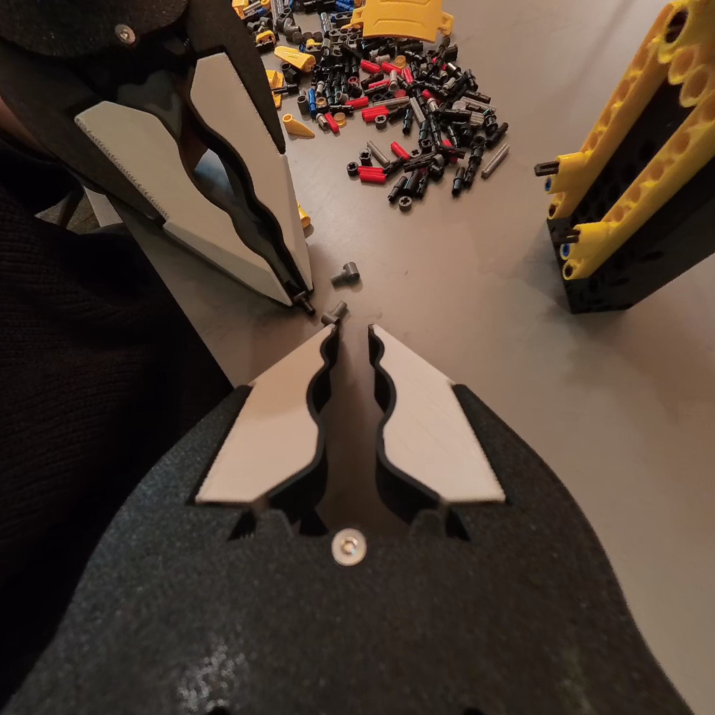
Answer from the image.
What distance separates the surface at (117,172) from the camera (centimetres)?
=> 11.4 centimetres.
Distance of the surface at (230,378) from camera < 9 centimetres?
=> No.
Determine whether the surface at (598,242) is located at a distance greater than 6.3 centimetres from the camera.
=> Yes.
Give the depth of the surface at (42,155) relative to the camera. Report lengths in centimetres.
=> 18.2 centimetres.
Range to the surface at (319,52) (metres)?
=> 0.219 metres.
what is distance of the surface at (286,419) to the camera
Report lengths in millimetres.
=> 83 millimetres.
